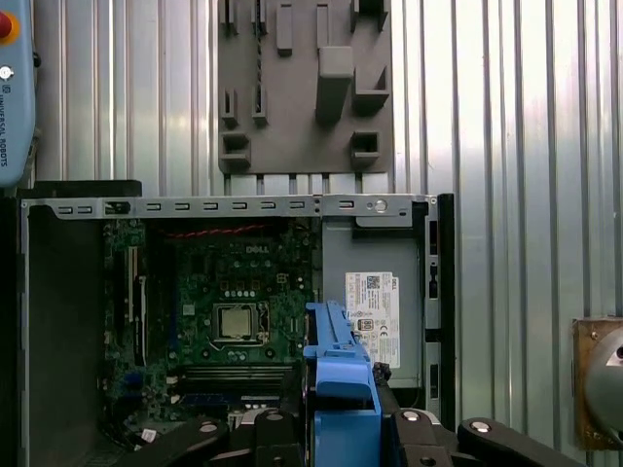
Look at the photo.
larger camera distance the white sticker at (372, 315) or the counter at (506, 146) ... counter
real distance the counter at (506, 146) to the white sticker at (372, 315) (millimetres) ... 303
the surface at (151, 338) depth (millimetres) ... 385
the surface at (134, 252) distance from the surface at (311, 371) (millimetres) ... 358
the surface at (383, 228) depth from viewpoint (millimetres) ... 298
